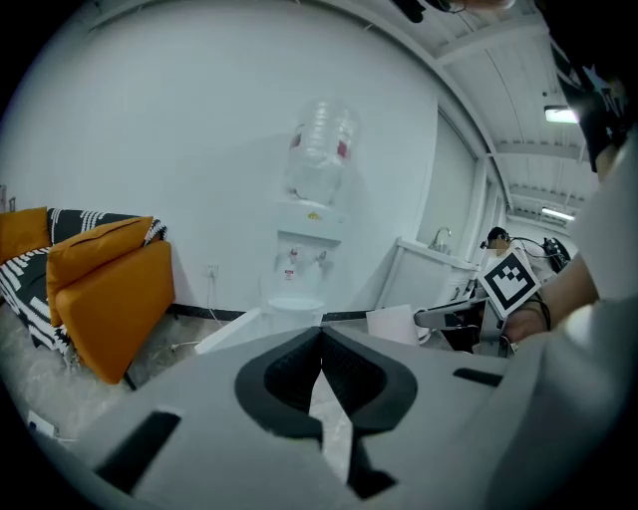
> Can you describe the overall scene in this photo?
The view is a wide, rounded one of a bright room with white walls, seen past the gripper's dark jaws. A water dispenser with a large clear bottle on top stands against the wall, and a sofa with orange cushions and a black and white patterned cover is on the left. On the right are a counter with a faucet, a person in the background, and someone's arm near a black and white square marker.
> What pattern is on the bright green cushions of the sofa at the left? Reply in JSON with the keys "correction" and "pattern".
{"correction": "The cushions are orange, not green.", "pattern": "plain"}
> What's the camera depth reading for the point at (x=395, y=337)? Answer in a sentence.
The scene depth at the point at (x=395, y=337) is 20.8cm.
> Could you estimate how far the point at (x=387, y=232) is from the camera? Answer in a sentence.
The point at (x=387, y=232) lies at roughly 110.5cm from the camera.
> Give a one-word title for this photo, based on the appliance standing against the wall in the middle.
Dispenser
> does the camera sit more than 50cm from the point at (x=394, y=324)
Answer yes or no.
No.
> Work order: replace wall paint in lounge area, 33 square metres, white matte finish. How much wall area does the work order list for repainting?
33 square metres
